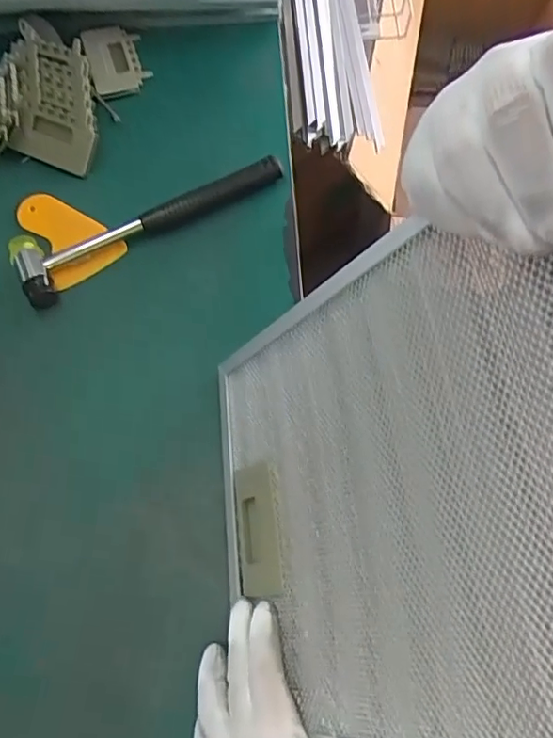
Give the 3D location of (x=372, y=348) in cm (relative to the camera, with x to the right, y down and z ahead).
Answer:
(5.2, -1.1, 31.0)

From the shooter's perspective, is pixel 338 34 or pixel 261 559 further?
pixel 338 34

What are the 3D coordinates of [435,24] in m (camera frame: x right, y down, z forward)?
(0.309, -0.666, 1.105)

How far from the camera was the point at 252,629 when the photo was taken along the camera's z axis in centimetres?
35.1

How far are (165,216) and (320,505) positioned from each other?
288 mm

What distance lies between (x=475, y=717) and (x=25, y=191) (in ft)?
1.744

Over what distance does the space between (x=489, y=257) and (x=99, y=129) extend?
412 millimetres

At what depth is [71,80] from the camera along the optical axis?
0.524 meters

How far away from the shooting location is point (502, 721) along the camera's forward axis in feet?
0.783

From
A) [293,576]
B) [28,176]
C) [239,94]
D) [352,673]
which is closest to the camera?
[352,673]

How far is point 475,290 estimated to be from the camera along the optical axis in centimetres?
25.4

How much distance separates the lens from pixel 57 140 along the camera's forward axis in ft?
1.690

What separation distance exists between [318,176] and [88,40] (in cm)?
74.7

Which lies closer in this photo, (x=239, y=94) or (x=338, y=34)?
(x=239, y=94)

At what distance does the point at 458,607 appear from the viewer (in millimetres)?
262

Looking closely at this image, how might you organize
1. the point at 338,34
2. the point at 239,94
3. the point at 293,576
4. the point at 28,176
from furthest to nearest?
the point at 338,34 → the point at 239,94 → the point at 28,176 → the point at 293,576

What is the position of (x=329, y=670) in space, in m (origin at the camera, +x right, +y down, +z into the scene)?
(0.030, 0.168, 0.319)

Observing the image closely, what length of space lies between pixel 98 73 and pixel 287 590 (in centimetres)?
50.2

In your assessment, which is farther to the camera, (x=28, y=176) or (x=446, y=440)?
(x=28, y=176)

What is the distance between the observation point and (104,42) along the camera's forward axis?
0.569 meters

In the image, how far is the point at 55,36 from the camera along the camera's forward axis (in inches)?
21.59

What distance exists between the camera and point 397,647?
28.8cm
